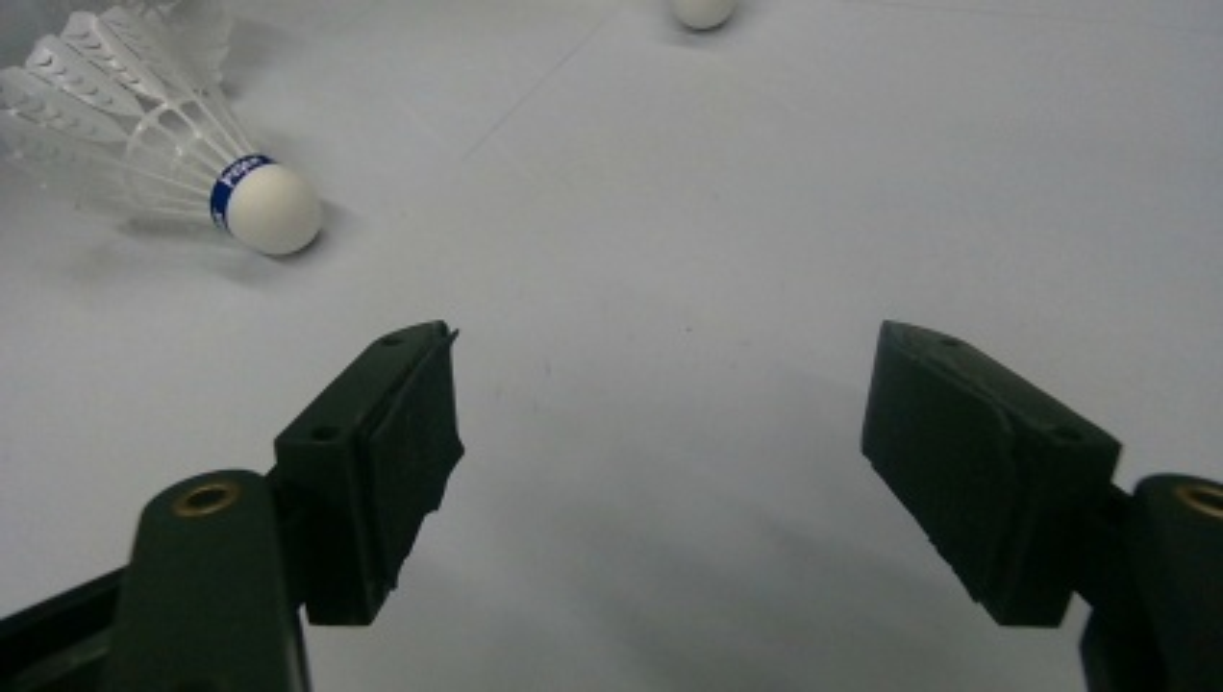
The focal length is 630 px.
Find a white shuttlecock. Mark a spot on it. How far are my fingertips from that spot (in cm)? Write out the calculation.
Where the fingertips would meet: at (660, 382), depth: about 11.2 cm
White shuttlecock: at (119, 128), depth: about 17.0 cm
Ahead = object depth - fingertip depth = 17.0 - 11.2 = 5.8 cm
Right of the fingertips: about -14.3 cm
Down from the fingertips: about -6.6 cm
Straight-line distance = sqrt(ahead^2 + right^2 + down^2) = sqrt(5.8^2 + (-14.3)^2 + (-6.6)^2) = 16.8 cm
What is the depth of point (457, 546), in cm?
12.6
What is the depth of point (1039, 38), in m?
0.213
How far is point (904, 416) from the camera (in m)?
0.087
